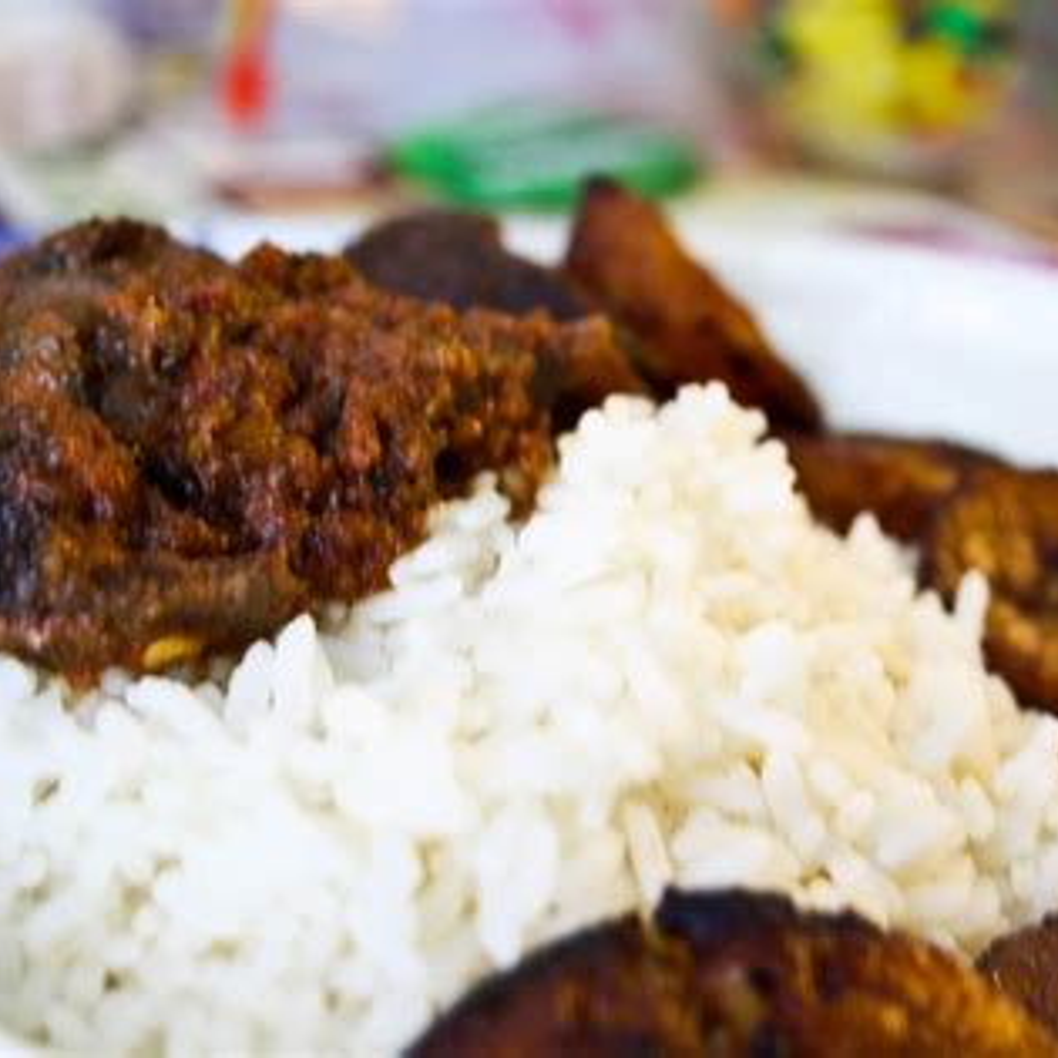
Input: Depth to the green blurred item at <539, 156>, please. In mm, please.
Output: 753
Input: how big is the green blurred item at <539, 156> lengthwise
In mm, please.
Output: 77
